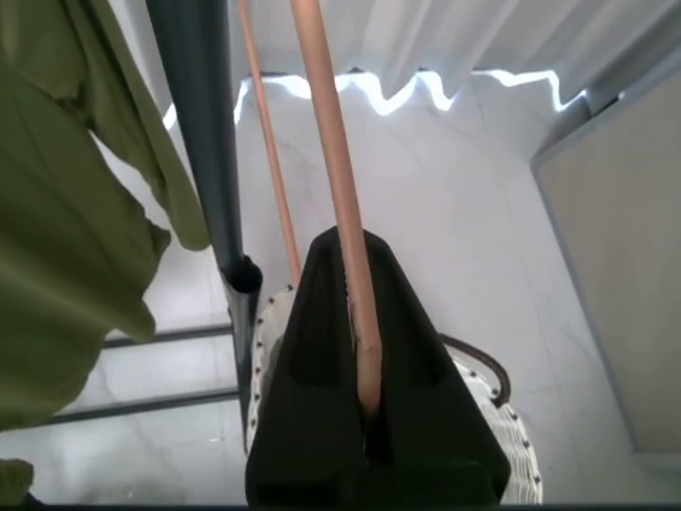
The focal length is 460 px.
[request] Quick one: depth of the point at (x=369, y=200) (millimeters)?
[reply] 1261 mm.
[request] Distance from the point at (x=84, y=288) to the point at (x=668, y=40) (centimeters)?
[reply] 136.5 cm.
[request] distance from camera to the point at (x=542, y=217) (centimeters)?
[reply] 136.2 cm.
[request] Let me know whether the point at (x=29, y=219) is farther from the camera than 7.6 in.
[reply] Yes.
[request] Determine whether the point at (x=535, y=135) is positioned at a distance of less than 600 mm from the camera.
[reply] No.
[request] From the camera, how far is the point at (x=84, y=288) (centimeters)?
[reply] 41.9 cm.
